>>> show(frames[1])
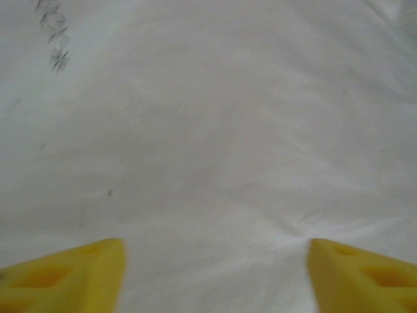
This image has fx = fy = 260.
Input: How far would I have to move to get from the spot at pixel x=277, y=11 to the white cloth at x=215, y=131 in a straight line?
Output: 182 mm
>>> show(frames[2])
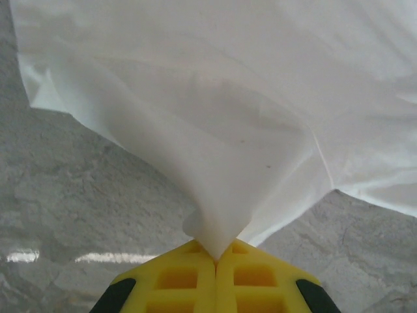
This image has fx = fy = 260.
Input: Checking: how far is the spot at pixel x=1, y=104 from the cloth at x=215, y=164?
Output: Roughly 143 mm in a straight line.
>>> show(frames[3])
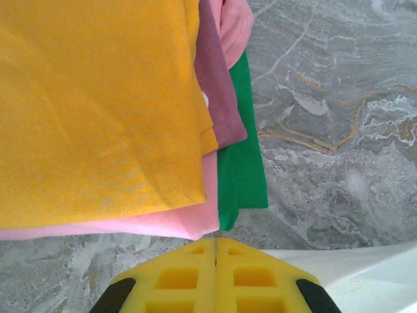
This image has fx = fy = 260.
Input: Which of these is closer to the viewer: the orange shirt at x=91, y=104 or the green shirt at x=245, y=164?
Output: The orange shirt, it seems.
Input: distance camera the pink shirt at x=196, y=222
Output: Depth: 142 mm.
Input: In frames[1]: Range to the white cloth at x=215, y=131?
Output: 236 mm or so.
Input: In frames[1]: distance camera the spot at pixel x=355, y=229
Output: Depth: 238 mm.
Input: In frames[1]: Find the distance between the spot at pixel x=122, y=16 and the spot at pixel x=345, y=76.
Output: About 253 mm.
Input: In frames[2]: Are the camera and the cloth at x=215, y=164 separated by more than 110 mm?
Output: yes
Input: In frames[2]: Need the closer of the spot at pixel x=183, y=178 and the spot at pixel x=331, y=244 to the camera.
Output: The spot at pixel x=183, y=178, it seems.
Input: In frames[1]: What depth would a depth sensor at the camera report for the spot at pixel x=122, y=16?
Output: Depth: 251 mm.
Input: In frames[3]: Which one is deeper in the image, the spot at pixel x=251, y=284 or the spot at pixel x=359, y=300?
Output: The spot at pixel x=359, y=300, I'd say.
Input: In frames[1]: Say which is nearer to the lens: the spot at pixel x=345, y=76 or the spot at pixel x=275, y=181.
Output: The closer one is the spot at pixel x=275, y=181.
